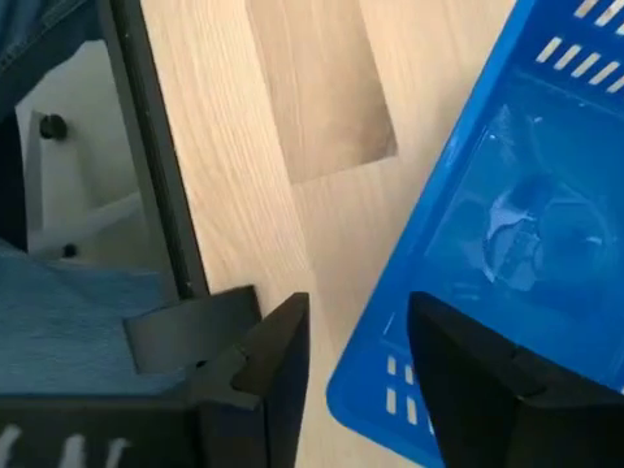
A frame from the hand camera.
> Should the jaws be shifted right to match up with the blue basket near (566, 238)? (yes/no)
yes
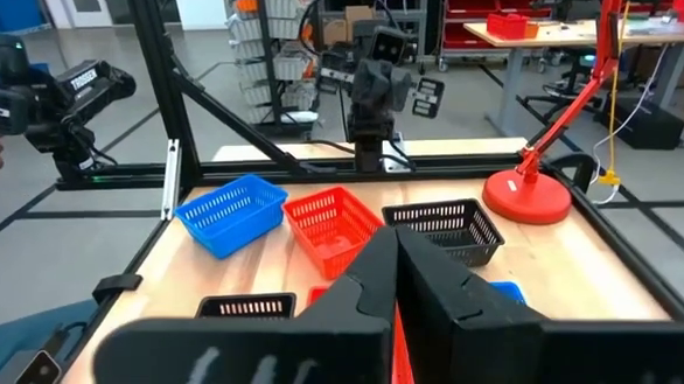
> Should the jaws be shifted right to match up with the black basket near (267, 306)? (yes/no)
no
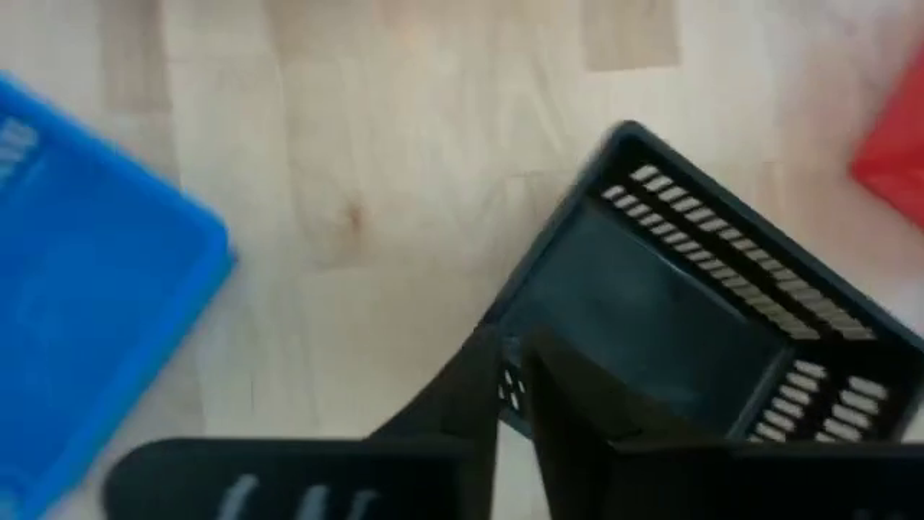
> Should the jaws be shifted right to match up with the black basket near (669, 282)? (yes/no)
yes
